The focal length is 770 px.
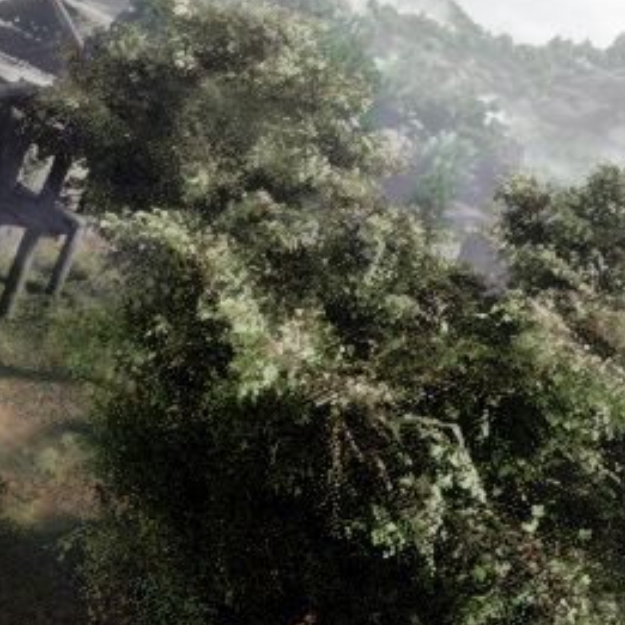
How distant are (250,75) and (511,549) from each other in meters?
10.7

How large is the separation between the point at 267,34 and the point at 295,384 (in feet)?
36.0

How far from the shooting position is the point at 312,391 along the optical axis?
18.3 feet

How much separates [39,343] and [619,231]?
13.3 metres

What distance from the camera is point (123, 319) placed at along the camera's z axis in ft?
24.8

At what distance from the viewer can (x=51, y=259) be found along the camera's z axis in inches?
920

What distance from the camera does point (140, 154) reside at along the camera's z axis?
1357 cm

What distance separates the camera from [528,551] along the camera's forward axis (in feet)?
24.0

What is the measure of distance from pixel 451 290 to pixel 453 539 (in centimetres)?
347

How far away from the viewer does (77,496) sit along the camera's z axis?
14.6 meters

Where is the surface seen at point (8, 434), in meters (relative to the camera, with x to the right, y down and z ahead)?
(-6.25, 2.44, 15.44)

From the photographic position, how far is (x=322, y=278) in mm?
9355

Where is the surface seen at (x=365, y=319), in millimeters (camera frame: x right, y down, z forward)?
(485, 3, 8475)

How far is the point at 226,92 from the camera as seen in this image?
14467 millimetres

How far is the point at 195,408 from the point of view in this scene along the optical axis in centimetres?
765

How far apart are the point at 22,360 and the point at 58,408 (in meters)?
2.03

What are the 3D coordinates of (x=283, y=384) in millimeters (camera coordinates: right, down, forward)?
(-245, 455, 5579)
